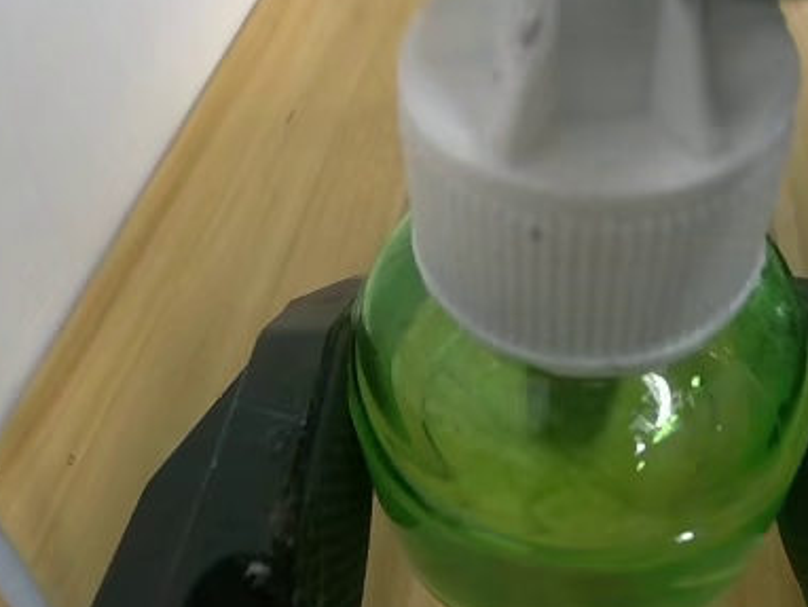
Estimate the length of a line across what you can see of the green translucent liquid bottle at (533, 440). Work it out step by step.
Real size ≈ 3.7 cm
Opposite edges: (359, 429), (797, 459)
Size in pixels = √((797 − 359)² + (459 − 429)²) = 439 px
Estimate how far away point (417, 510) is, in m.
0.070
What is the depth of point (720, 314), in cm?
6.1
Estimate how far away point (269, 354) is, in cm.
7.2
